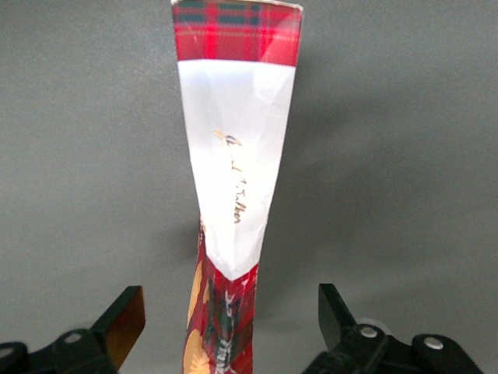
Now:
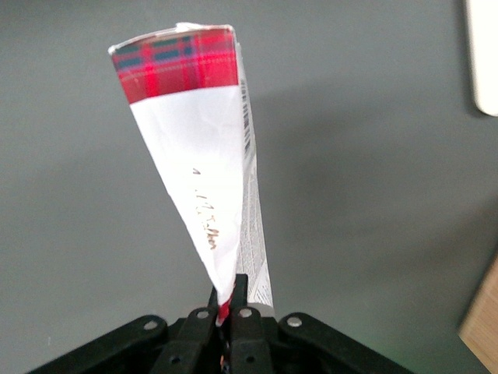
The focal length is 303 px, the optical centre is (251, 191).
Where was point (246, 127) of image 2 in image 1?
moved
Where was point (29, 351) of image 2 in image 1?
out of view
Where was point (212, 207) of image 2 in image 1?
moved
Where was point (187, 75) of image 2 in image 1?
moved
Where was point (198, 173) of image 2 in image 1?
moved
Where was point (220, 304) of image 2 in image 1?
on the gripper
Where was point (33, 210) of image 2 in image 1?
out of view
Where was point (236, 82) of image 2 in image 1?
moved
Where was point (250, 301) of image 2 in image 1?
moved
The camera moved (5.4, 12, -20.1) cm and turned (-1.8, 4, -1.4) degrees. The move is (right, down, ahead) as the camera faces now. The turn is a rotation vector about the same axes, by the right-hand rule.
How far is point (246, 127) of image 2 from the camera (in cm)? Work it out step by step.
Match in image 1: it moved, so can't triangulate
Depth by eye ≈ 12.2 cm
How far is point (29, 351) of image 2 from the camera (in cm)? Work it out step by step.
Match in image 1: out of view, so can't triangulate
Depth by eye ≈ 54.5 cm
